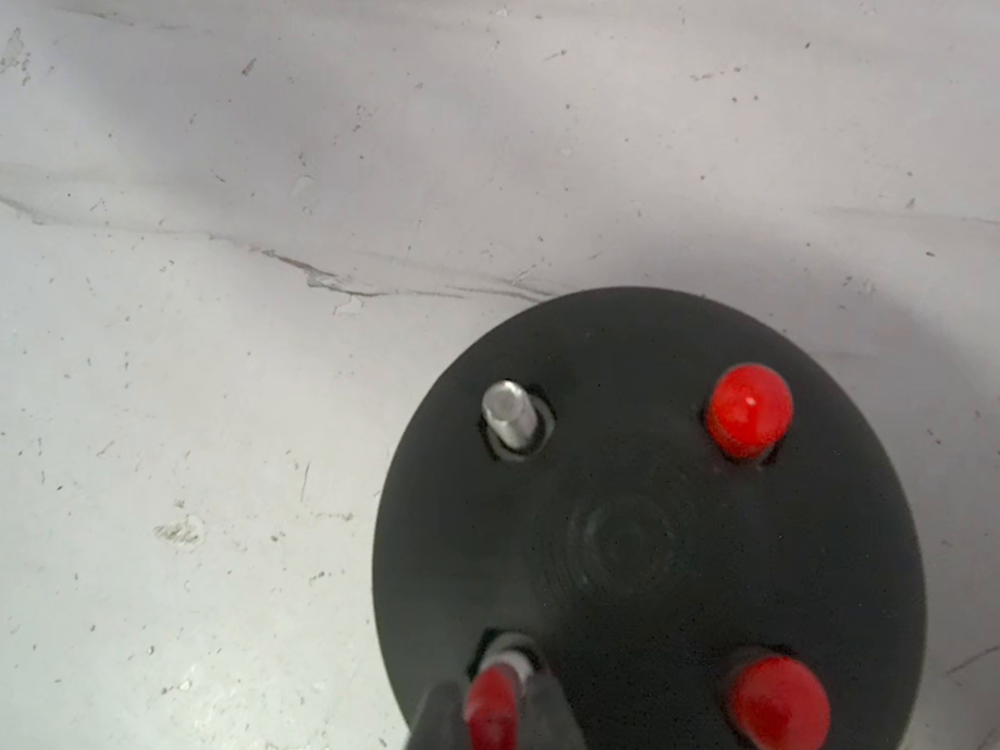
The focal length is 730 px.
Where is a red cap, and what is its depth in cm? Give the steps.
Pixel: (753, 397)
Edge pixels: (716, 442), (780, 378)
Span in pixels = sqrt((780 - 716)^2 + (442 - 378)^2) = 91 px
Actual span: about 1.4 cm
Depth = focal length * actual span / span in pixels = 730 * 1.4 / 91 = 11.2 cm
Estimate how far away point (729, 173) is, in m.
0.263
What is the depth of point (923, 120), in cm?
25.6
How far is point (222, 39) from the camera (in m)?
0.329
